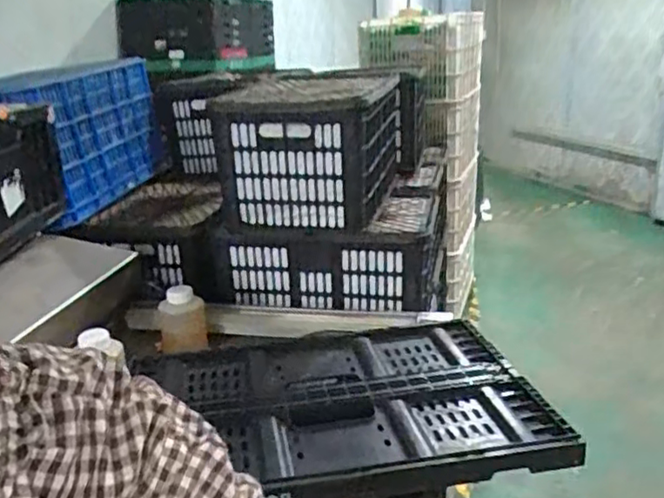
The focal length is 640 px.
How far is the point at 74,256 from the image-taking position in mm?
1364

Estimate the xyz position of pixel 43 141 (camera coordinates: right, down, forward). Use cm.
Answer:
(-61.5, -22.9, 136.7)

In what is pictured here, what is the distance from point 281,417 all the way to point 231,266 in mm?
653

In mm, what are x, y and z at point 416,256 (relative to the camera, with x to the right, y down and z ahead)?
(180, 16, 1372)

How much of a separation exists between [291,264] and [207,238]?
0.22 metres

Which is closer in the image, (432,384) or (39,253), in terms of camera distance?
(432,384)

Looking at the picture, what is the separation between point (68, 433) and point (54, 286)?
107.4cm

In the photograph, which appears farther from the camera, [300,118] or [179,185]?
[179,185]

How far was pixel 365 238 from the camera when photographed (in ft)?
4.63

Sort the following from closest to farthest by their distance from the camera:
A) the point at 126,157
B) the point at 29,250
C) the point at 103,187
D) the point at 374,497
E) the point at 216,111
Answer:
1. the point at 374,497
2. the point at 29,250
3. the point at 216,111
4. the point at 103,187
5. the point at 126,157

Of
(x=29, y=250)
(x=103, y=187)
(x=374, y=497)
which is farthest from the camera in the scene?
(x=103, y=187)

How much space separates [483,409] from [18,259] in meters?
0.94

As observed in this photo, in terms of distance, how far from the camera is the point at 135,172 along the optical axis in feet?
6.38

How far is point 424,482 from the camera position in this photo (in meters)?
0.79

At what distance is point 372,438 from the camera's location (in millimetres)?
872

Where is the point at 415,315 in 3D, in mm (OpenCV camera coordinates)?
(171, 136, 1317)

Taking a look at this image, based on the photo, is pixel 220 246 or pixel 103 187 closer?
pixel 220 246

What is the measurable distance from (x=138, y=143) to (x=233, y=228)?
2.133ft

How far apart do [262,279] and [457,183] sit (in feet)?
5.21

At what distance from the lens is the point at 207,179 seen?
80.12 inches

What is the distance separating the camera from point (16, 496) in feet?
0.88

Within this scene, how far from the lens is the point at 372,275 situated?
144.8 cm

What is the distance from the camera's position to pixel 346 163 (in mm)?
1380
